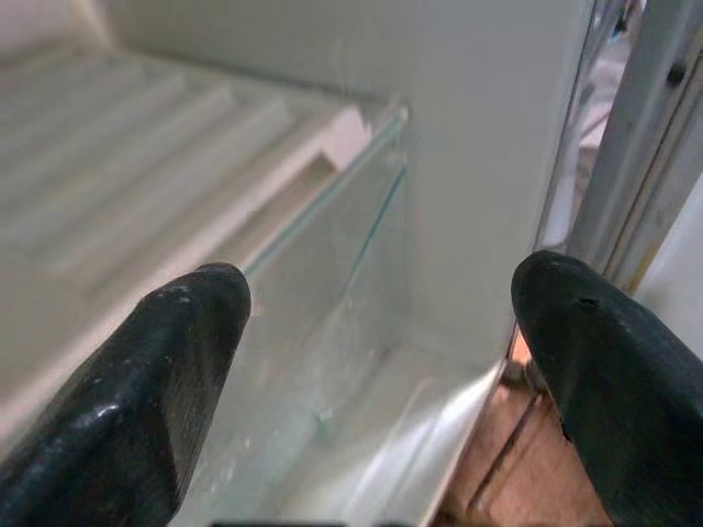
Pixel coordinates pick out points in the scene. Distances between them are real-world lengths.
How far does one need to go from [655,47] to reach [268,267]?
7.06 inches

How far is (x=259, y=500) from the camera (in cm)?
27.1

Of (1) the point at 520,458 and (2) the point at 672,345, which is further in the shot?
(1) the point at 520,458

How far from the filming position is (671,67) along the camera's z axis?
18.2 centimetres

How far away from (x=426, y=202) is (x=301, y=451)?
0.184 m

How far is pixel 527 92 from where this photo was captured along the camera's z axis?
0.212m

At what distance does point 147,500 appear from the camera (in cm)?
6.2

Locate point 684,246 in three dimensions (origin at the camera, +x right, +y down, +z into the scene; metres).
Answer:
(0.173, -0.009, 0.233)

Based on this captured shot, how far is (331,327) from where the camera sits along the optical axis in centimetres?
26.3

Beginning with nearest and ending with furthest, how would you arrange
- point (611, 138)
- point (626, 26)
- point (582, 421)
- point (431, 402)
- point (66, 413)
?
point (66, 413) → point (582, 421) → point (626, 26) → point (611, 138) → point (431, 402)

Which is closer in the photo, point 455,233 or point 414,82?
point 414,82

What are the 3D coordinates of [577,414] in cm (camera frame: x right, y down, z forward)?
(3.8, 2.6, 7.6)

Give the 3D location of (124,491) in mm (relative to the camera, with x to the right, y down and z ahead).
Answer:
(-30, 30, 57)

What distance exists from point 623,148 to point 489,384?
0.711 feet

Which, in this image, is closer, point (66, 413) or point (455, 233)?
point (66, 413)

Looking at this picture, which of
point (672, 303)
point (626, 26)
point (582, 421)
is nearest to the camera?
point (582, 421)

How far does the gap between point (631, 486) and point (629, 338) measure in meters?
0.021

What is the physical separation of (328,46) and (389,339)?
223 mm

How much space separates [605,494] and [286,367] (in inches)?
7.26

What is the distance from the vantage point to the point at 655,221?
0.759ft

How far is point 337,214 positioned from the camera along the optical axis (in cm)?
20.6

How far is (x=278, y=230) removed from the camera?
6.66 inches

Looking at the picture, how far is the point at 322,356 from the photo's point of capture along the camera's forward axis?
0.270 metres
